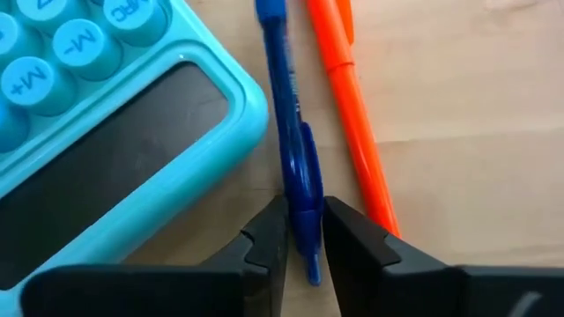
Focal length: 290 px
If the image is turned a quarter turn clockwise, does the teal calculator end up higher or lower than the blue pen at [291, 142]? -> higher
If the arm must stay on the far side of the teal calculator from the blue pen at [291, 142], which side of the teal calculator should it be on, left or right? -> left
